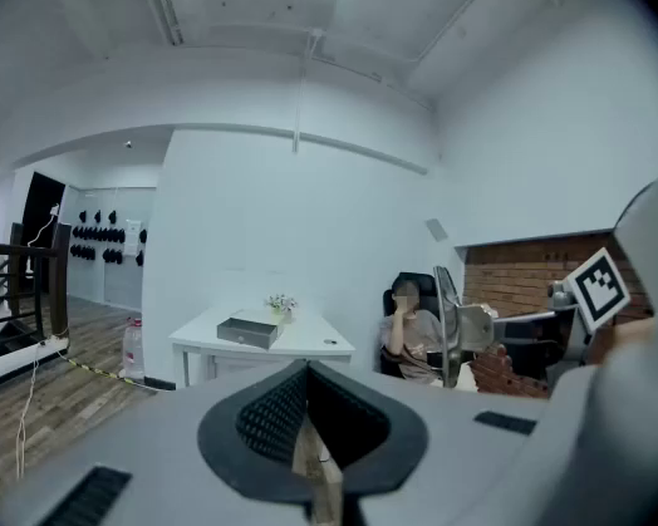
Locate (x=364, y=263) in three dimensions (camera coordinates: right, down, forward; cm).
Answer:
(28.5, 0.0, 150.3)

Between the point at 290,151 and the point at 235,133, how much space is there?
47.9 centimetres

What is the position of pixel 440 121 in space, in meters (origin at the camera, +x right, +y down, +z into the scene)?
(1.265, -1.566, 1.702)

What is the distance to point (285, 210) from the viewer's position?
133.8 centimetres

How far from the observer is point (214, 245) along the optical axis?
3.909 feet

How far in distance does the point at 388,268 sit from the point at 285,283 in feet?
2.793

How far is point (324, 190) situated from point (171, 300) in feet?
4.690

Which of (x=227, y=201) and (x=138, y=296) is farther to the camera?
(x=138, y=296)

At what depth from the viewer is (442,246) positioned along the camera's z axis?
65.75 inches

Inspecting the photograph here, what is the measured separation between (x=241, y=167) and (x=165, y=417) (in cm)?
156.3

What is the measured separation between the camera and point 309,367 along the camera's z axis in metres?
0.098

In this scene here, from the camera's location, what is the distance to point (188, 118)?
107.5 cm

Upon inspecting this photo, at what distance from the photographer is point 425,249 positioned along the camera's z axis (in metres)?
1.699

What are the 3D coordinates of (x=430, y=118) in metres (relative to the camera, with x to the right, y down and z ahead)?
(1.192, -1.648, 1.778)

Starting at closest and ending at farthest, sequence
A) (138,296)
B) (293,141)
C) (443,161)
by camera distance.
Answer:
1. (293,141)
2. (443,161)
3. (138,296)

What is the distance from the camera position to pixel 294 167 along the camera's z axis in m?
1.368

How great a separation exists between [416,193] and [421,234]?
386 millimetres

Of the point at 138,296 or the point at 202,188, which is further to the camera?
the point at 138,296

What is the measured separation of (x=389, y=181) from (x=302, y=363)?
1.794 metres

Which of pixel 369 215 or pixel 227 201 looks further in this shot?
pixel 369 215

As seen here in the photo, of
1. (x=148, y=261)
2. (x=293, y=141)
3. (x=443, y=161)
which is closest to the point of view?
(x=148, y=261)

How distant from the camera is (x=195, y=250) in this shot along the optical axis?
1.152 m

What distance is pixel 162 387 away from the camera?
1.015 meters
